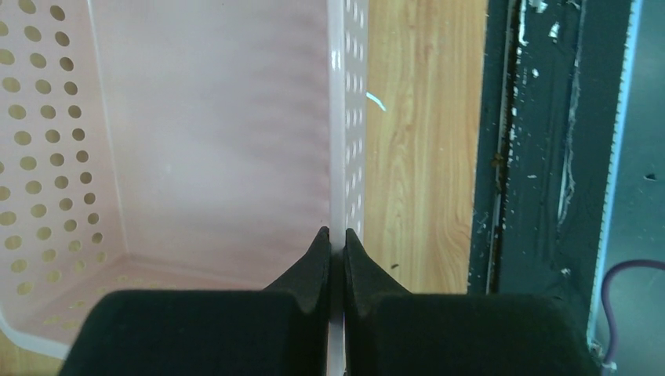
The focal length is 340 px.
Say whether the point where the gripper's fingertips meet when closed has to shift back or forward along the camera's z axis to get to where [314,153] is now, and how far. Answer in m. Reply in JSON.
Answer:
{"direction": "forward", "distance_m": 0.051}

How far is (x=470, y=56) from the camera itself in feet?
1.064

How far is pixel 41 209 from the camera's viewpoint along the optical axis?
0.206m

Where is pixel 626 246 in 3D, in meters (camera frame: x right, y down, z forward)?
(0.331, 0.063, 0.383)

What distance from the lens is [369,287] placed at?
0.083 metres

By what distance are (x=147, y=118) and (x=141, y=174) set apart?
39 millimetres

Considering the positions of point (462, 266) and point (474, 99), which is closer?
point (474, 99)

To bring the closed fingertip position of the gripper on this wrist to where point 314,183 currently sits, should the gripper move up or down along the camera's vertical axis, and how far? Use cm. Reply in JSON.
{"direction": "up", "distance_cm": 2.3}

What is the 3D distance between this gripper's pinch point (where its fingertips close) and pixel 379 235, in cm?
19.9

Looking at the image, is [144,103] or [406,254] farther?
[406,254]

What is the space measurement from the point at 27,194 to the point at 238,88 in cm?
14.0

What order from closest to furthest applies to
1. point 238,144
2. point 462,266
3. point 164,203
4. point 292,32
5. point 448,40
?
point 292,32 → point 238,144 → point 164,203 → point 448,40 → point 462,266

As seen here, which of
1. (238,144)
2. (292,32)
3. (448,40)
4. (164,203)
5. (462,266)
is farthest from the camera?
(462,266)

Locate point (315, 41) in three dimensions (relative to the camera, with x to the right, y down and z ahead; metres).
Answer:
(-0.012, -0.082, 0.184)

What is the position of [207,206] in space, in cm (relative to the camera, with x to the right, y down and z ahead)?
(-8.7, 1.0, 22.5)

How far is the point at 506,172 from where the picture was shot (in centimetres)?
35.2

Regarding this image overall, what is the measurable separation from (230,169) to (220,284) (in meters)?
0.083

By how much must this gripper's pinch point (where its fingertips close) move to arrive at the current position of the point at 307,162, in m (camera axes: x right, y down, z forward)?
(-0.018, -0.036, 0.053)

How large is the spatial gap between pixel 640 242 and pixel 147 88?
20.31 inches

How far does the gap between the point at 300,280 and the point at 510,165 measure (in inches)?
12.88

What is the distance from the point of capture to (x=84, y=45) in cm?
21.8

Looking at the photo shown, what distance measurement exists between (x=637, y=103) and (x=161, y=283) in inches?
19.07

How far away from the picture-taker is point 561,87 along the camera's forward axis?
13.42 inches

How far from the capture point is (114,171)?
0.240 m

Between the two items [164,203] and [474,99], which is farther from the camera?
[474,99]

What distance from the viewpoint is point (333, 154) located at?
0.122 metres

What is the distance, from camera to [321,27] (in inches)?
7.14
